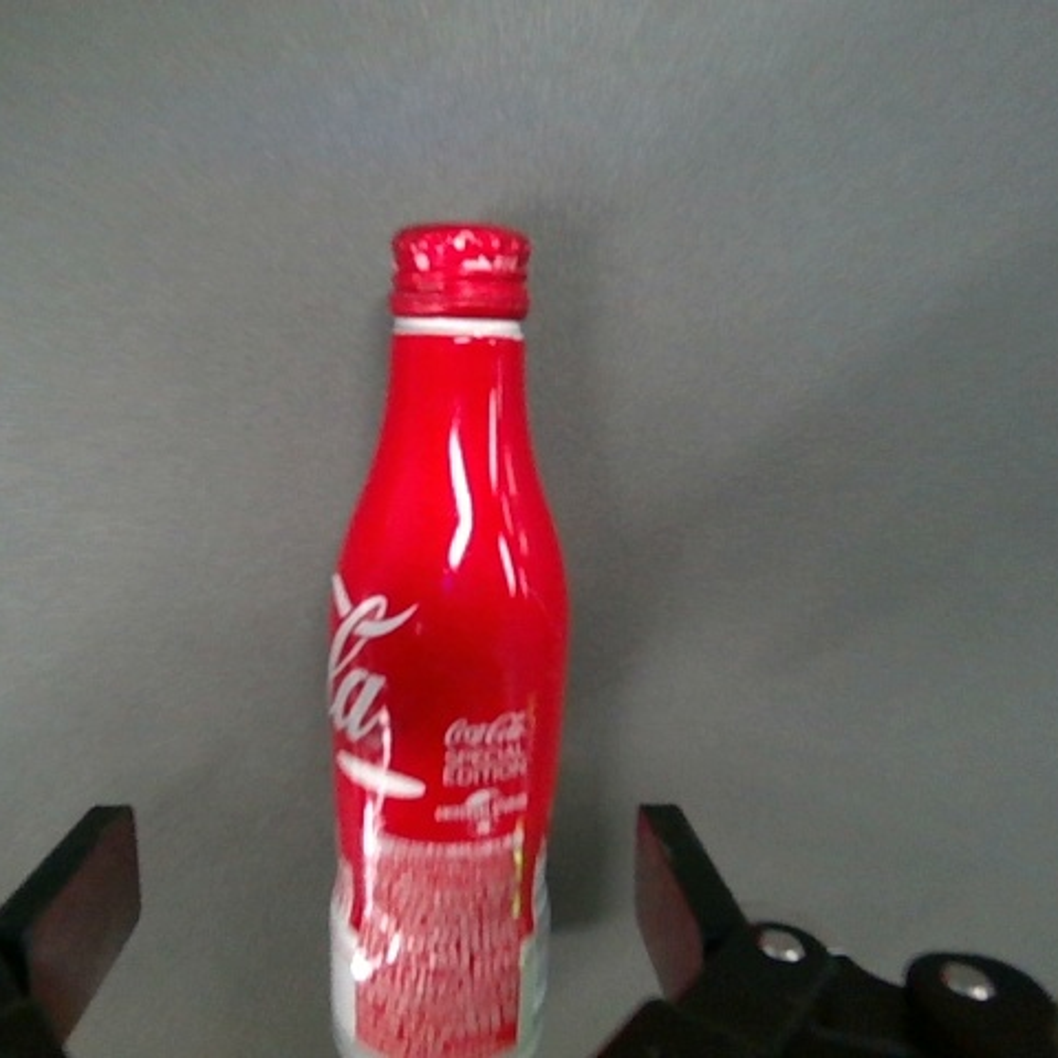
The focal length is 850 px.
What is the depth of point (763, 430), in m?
0.203
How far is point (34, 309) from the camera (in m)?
0.197
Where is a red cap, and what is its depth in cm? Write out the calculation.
Pixel: (461, 274)
Opposite edges: (394, 267), (526, 272)
Apparent span = sqrt((526 - 394)^2 + (272 - 267)^2) = 132 px
Real span ≈ 2.5 cm
Depth = focal length * real span / apparent span = 850 * 2.5 / 132 = 16.1 cm
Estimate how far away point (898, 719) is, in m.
0.218
